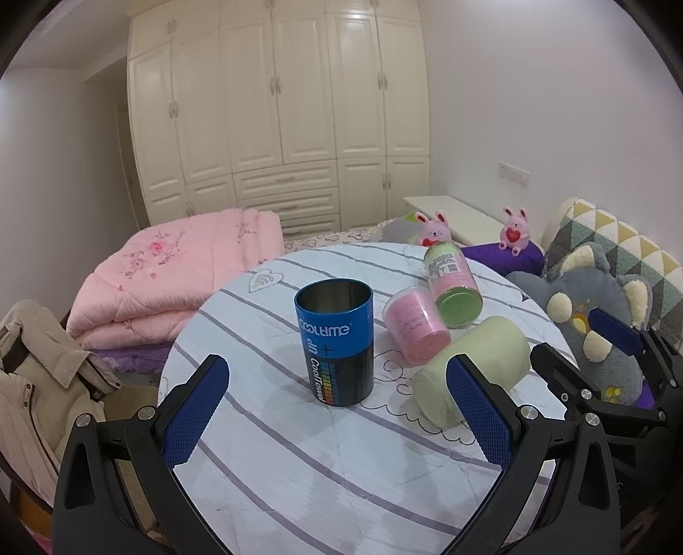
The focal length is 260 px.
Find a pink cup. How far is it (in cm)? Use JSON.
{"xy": [413, 322], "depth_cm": 26.0}
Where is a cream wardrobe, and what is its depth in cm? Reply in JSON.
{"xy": [295, 109], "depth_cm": 157.4}
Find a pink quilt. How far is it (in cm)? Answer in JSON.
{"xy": [145, 291], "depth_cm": 70.8}
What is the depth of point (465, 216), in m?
1.358
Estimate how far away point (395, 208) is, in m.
2.117
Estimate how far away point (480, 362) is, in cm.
18.7
